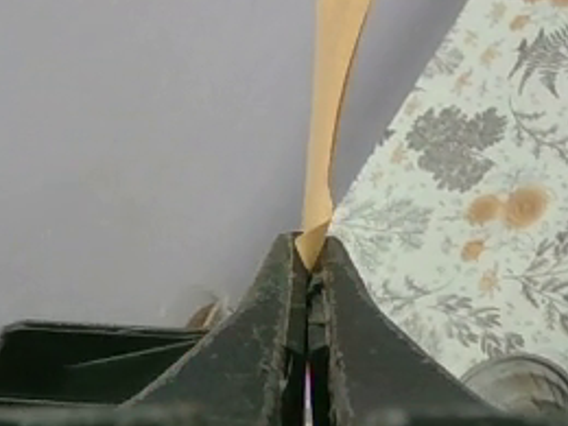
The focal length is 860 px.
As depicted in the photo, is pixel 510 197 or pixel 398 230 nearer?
pixel 510 197

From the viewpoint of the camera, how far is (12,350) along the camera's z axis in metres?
0.238

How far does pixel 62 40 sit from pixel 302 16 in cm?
24.9

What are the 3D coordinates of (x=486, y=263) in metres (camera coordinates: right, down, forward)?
(0.162, 0.040, 0.683)

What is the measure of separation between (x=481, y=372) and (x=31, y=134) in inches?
17.13

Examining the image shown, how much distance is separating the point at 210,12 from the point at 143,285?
0.886 feet

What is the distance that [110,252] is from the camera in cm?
81.1

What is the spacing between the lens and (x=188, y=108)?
32.35 inches

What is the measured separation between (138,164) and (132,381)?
0.594 metres

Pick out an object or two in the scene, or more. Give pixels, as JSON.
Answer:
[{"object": "small glass", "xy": [523, 387]}]

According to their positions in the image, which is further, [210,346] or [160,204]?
[160,204]

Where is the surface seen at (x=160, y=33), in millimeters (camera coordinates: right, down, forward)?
(-114, -166, 790)

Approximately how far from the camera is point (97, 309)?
2.681 feet

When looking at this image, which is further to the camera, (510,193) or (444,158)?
(444,158)

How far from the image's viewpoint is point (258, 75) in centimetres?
85.4

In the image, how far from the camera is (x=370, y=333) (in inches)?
3.99

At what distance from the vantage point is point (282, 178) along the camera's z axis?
0.894m

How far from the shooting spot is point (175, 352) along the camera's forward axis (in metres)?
0.226
